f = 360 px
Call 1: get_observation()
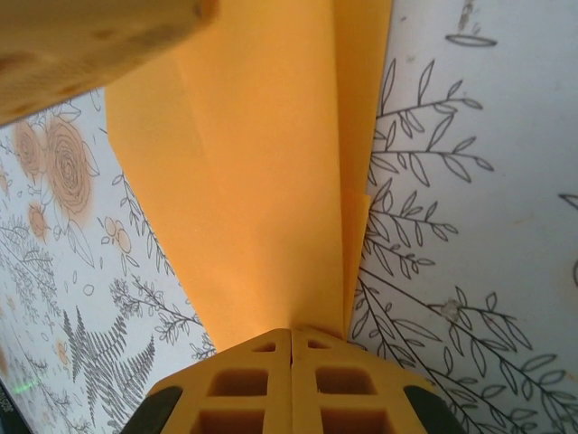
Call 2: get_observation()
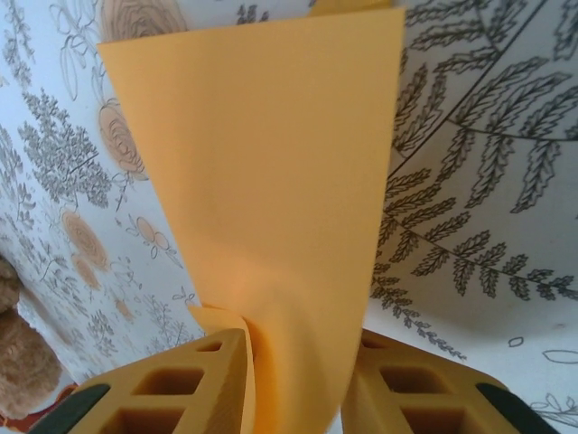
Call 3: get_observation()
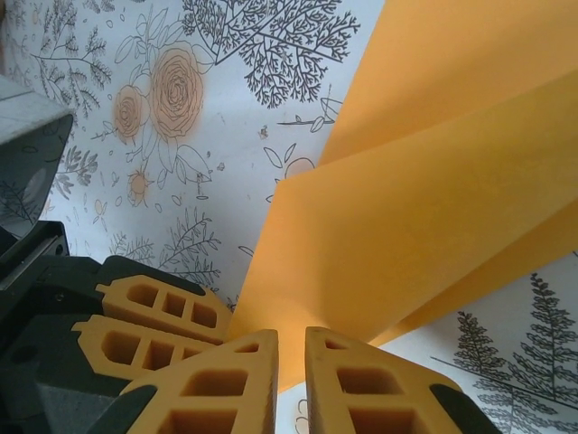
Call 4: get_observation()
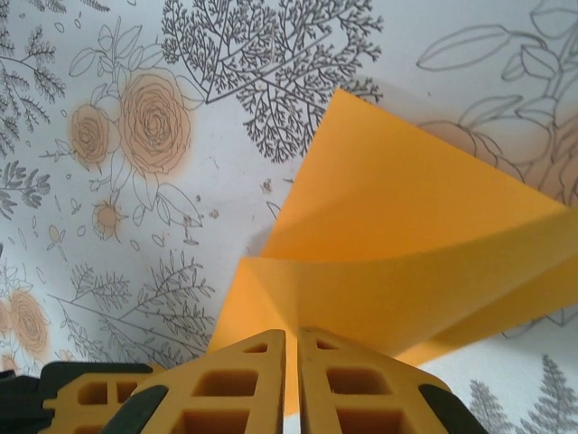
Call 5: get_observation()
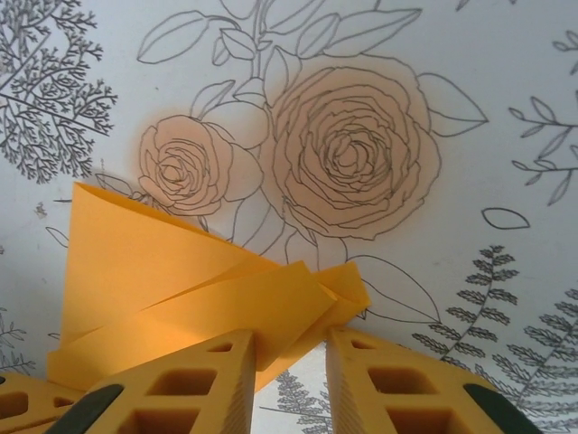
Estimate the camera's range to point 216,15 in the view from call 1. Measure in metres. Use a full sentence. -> The camera is separated from point 216,15 in the view from call 1 by 0.081m.
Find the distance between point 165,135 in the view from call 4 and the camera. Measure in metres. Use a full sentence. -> The distance from the camera to point 165,135 in the view from call 4 is 0.139m.
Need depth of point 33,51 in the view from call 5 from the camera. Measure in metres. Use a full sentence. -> The depth of point 33,51 in the view from call 5 is 0.094m.
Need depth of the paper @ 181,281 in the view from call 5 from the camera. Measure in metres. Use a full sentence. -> The range from the camera to the paper @ 181,281 in the view from call 5 is 0.097m.
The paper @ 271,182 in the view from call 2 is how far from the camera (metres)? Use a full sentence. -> The camera is separated from the paper @ 271,182 in the view from call 2 by 0.084m.
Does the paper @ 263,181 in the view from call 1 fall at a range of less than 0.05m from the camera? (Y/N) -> N.
